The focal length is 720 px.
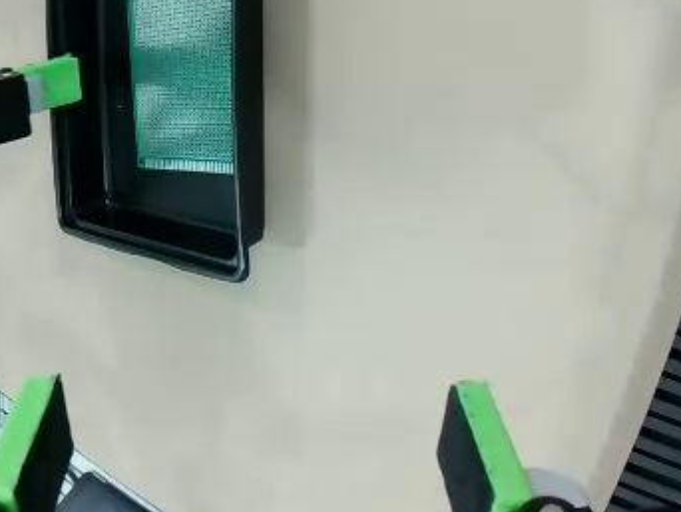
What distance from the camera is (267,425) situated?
0.37 meters

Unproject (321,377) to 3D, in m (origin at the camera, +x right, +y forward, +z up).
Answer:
(-0.009, 0.346, -0.060)

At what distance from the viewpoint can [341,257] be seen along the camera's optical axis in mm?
322

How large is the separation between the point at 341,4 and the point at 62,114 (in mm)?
172

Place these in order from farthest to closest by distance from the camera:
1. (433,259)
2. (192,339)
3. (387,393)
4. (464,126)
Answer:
(192,339), (387,393), (433,259), (464,126)

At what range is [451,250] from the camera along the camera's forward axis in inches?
11.50

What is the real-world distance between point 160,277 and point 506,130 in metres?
0.21

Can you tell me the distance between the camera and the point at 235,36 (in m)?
0.29

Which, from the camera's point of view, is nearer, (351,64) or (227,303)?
(351,64)

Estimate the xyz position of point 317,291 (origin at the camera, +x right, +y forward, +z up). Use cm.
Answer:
(-1.1, 33.4, -1.7)

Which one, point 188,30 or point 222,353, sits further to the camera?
point 222,353

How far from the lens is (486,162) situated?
274 mm

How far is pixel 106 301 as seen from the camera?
1.385 feet

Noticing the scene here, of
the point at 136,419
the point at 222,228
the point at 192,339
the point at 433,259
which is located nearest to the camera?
the point at 433,259

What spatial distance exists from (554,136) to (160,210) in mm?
215

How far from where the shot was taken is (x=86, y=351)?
17.63 inches

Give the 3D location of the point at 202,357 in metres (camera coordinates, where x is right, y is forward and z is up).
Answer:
(-0.076, 0.388, -0.057)

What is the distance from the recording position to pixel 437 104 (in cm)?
27.9

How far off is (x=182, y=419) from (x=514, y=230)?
23.6 cm

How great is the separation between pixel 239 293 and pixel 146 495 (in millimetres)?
187

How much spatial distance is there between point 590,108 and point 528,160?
0.03 meters

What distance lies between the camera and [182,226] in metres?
0.36

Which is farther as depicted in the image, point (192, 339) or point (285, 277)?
point (192, 339)
